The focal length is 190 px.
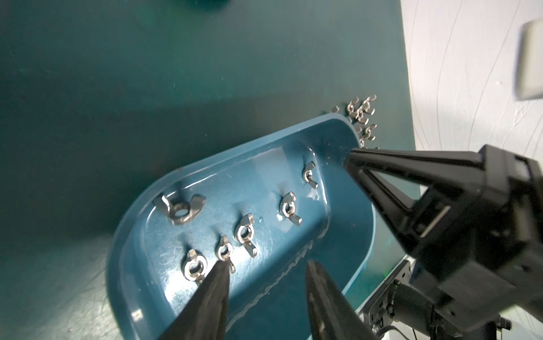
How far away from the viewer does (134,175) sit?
145 millimetres

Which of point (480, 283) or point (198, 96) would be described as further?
point (198, 96)

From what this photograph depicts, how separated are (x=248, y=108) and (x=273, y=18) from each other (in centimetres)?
11.9

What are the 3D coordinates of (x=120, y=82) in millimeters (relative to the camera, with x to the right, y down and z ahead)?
(-112, -59, 143)

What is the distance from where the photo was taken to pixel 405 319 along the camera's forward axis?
0.347 meters

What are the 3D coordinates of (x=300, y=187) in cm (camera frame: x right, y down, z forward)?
(4.0, 2.6, 24.8)

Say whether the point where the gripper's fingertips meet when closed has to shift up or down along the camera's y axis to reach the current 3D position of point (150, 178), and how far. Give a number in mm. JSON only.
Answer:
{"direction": "up", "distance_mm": 41}

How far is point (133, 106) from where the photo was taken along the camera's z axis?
0.147 m

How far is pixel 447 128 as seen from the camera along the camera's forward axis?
51.2 cm

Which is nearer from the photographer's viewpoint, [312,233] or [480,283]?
[480,283]

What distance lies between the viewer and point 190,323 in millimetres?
61

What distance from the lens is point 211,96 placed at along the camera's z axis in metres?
0.184

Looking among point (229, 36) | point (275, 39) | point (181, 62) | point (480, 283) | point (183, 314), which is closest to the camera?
point (183, 314)

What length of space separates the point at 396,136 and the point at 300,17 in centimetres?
33.6

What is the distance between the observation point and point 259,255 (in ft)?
0.678

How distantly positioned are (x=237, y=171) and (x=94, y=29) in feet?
0.479

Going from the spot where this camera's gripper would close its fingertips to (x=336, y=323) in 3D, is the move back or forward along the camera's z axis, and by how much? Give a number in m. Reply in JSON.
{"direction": "back", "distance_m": 0.034}

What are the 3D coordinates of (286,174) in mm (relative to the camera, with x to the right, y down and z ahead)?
(21, 10, 234)

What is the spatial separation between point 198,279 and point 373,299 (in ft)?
1.082

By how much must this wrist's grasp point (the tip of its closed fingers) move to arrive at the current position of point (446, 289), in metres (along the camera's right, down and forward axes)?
(0.102, 0.016, 0.014)

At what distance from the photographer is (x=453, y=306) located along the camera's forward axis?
0.113 meters

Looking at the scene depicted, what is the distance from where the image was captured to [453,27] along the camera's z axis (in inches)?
18.52

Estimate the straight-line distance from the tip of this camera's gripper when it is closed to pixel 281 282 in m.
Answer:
0.138

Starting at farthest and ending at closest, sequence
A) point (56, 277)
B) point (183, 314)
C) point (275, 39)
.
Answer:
point (275, 39)
point (56, 277)
point (183, 314)

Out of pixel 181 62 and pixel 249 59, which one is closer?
pixel 181 62

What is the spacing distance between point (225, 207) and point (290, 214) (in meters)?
0.083

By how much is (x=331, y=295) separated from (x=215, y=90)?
0.179 meters
